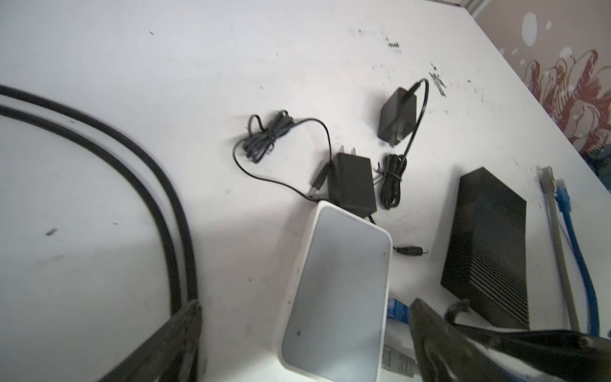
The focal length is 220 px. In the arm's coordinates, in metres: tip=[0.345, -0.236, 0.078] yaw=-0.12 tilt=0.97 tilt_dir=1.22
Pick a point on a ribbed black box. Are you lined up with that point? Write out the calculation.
Ribbed black box: pixel (484, 269)
Going straight down, the gripper lands at: (272, 307)
Offset right in the picture: about 0.183 m
Offset up in the picture: about 0.025 m
Picture right, in the arm's axes = (cos(yaw), sin(yaw)) = (cos(-0.12), sin(-0.12)) = (0.993, -0.120)
Picture up, in the arm's axes = (-sin(yaw), cos(yaw)) = (0.120, 0.993)
Move = offset right * picture right + offset up * picture up = 0.183 * (0.993, -0.120) + 0.025 * (0.120, 0.993) = (0.185, 0.003) m
New position = tip + move = (0.345, -0.236) + (0.185, 0.003) = (0.530, -0.233) m
Length of the move = sqrt(0.185^2 + 0.003^2) = 0.185 m
Lined up (within 0.02 m)? 0.185 >= 0.02, so no
